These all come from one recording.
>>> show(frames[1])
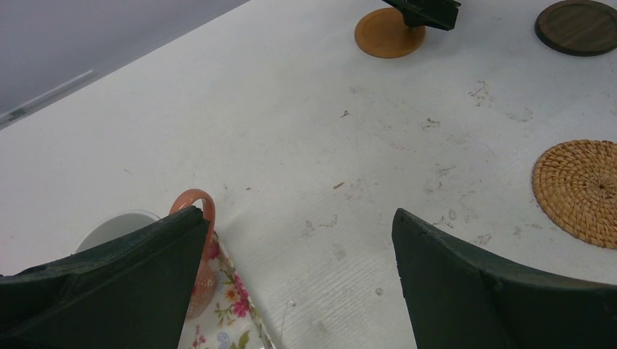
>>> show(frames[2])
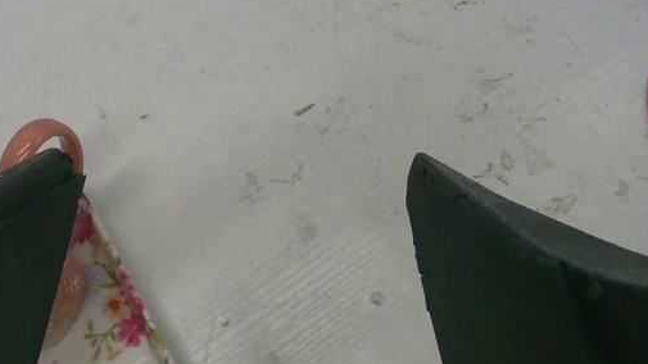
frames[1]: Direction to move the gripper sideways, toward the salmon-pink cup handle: left.
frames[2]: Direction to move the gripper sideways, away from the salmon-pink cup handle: right.
